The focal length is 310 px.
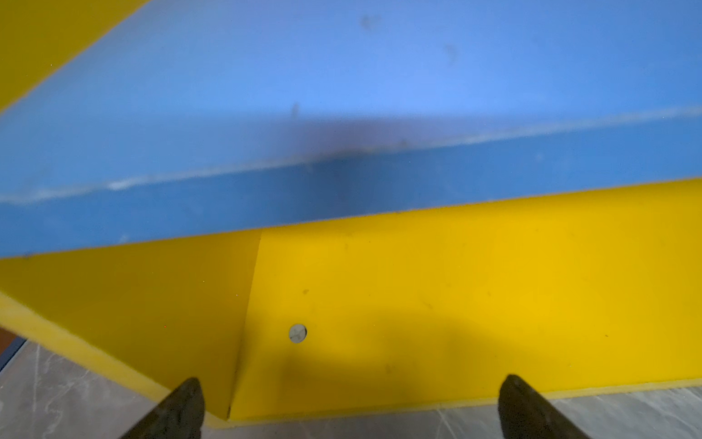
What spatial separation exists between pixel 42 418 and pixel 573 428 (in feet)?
0.80

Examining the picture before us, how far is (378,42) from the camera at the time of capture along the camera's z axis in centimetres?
6.3

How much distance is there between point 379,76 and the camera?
0.182 ft

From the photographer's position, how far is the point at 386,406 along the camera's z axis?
14.5 centimetres

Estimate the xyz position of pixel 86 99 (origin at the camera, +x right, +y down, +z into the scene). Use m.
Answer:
(-0.054, -0.023, 0.063)

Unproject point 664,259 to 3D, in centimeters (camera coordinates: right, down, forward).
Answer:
(17.4, 2.1, 16.9)

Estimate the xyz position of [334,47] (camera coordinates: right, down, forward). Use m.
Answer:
(-0.004, -0.033, 0.064)

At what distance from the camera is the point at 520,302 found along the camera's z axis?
0.16 m

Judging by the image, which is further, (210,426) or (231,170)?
(210,426)

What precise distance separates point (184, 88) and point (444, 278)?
156mm

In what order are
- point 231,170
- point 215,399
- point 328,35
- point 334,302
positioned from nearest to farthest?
point 231,170, point 328,35, point 215,399, point 334,302

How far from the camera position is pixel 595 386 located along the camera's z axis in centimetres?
13.7

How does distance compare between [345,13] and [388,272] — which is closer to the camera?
[345,13]

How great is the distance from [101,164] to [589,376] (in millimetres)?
190

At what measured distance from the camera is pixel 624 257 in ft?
0.57

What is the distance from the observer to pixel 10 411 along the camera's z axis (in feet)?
0.55

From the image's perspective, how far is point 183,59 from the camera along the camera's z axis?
0.227 feet

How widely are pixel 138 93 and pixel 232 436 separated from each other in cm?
15.0

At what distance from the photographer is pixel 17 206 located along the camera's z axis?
0.155 feet

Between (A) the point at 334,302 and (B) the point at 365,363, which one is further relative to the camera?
(A) the point at 334,302

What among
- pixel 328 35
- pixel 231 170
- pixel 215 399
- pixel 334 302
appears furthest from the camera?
pixel 334 302

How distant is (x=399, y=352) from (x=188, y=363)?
0.315 feet

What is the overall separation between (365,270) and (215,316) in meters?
0.09
